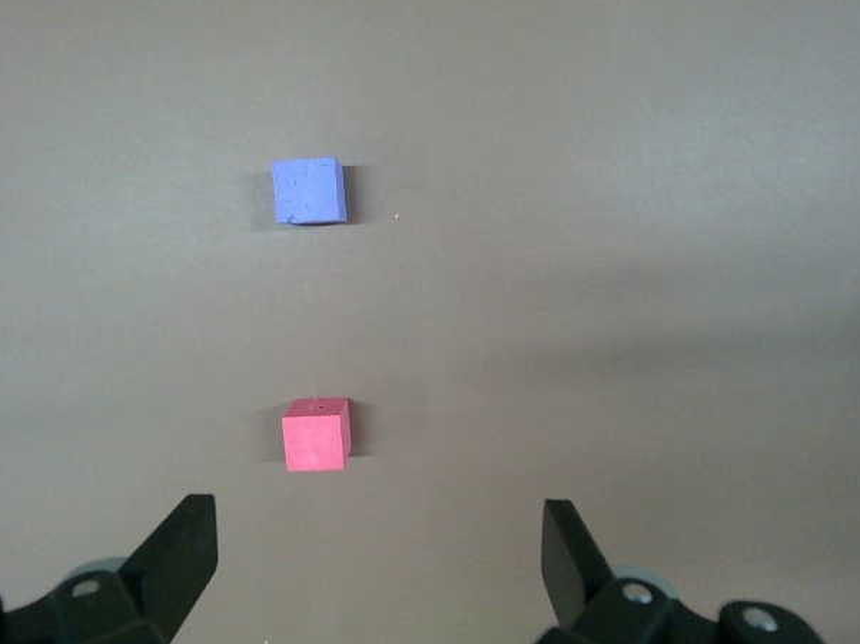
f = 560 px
Scanning the camera image from right to left, does the purple-blue cube at column 306, row 185 show up later than the gripper?
Yes
Is the gripper's right side, from the camera's view, the side facing the purple-blue cube at column 306, row 185?
No
